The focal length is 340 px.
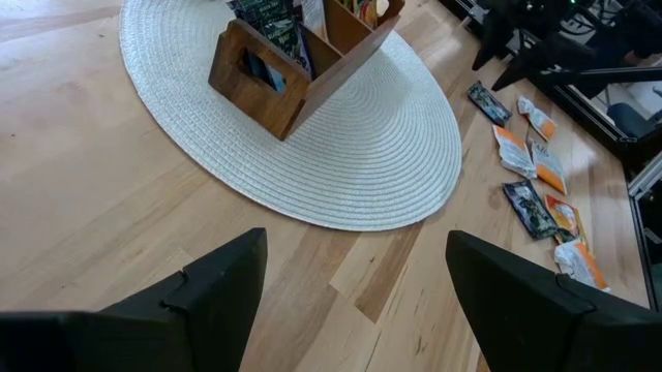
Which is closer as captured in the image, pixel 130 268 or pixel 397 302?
pixel 130 268

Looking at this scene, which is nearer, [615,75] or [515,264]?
[515,264]

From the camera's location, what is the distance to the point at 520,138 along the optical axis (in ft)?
1.655

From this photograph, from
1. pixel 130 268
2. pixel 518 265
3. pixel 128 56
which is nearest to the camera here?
pixel 518 265

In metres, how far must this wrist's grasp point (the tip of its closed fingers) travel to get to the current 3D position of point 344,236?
0.156

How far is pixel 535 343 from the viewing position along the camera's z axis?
0.069 m

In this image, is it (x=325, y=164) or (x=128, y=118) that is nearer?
(x=128, y=118)

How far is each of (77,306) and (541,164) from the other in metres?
0.543

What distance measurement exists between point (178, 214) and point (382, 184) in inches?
6.92

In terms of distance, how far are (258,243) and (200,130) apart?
0.608 feet

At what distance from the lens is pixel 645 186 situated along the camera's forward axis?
605mm

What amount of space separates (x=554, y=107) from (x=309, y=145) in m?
0.589

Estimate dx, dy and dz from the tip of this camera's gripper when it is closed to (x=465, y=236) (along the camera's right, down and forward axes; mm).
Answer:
(29, -5, -10)

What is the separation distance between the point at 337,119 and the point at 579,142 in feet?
1.761

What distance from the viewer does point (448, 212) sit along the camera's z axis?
0.336m

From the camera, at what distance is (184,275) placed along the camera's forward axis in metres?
0.072

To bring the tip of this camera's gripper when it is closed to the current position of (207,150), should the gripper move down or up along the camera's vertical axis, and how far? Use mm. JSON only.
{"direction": "up", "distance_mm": 48}

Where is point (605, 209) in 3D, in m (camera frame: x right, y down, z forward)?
(0.426, 0.031, 0.519)

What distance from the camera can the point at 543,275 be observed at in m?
0.074

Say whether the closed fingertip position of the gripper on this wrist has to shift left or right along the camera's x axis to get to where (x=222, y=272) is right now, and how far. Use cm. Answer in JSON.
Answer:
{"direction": "left", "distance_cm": 3.4}

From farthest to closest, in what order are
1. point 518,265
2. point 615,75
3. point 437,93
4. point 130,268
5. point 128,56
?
point 615,75, point 437,93, point 128,56, point 130,268, point 518,265

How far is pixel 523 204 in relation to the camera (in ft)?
1.319

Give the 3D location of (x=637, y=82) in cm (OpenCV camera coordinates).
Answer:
(53.2, -18.8, 57.9)

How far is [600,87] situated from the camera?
2.135 feet

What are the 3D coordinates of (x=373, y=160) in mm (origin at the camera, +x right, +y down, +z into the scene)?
(39, -28, 323)

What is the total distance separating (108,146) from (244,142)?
91mm

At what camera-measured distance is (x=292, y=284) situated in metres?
0.224
